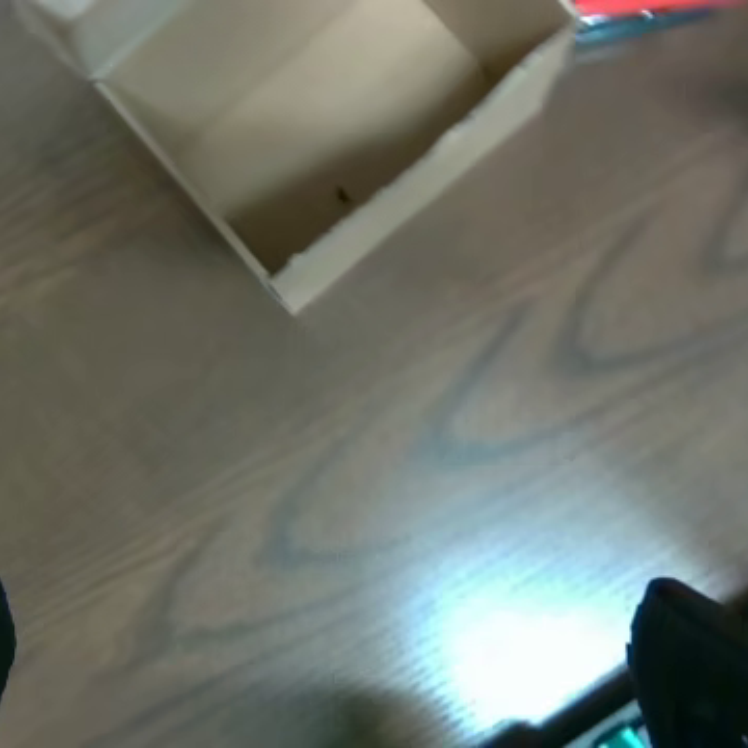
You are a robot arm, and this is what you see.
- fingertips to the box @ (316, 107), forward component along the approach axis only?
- 0.378 metres or so.
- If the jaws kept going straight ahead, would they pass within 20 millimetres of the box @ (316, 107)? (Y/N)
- N
